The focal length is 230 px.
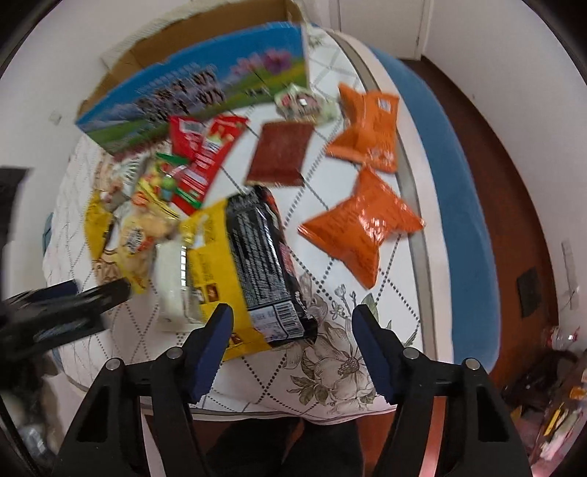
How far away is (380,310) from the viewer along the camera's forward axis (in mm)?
207

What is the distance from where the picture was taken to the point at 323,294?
0.689 ft

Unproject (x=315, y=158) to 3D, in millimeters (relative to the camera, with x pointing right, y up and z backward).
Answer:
(25, 97, -230)

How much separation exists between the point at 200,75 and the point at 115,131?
6.24 inches

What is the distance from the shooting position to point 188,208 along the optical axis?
243 mm

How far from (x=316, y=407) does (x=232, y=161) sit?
0.296m

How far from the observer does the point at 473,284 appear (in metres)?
0.203

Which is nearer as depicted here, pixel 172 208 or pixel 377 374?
pixel 377 374

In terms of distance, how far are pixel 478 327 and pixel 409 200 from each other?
0.594ft

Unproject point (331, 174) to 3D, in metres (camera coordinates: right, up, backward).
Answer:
(0.041, 0.076, -0.225)

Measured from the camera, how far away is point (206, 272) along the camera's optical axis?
21.4 centimetres

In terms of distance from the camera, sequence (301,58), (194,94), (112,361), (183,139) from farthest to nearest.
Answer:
1. (183,139)
2. (194,94)
3. (301,58)
4. (112,361)

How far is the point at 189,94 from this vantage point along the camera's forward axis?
0.210 metres

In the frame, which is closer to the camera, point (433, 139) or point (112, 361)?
point (112, 361)

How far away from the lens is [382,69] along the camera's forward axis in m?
0.236

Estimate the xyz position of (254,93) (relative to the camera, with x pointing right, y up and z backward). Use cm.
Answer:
(-4.7, 19.3, -23.3)

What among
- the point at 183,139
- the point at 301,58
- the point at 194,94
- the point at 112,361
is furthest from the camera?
the point at 183,139

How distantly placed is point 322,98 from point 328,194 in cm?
13.6

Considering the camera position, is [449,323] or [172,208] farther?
[172,208]

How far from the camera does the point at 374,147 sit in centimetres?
21.9

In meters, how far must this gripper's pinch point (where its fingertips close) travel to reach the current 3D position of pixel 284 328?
0.076

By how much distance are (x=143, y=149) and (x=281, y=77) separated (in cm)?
23.6

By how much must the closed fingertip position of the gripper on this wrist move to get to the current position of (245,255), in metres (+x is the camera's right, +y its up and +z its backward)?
(-0.043, 0.030, -0.073)

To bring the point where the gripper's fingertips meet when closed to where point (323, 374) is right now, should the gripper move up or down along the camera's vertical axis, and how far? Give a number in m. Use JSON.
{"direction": "down", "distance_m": 0.090}

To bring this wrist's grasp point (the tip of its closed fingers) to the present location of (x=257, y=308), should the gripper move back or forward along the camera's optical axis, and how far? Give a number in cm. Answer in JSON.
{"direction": "forward", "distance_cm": 6.7}

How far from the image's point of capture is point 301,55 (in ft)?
0.603

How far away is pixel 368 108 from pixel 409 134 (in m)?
0.058
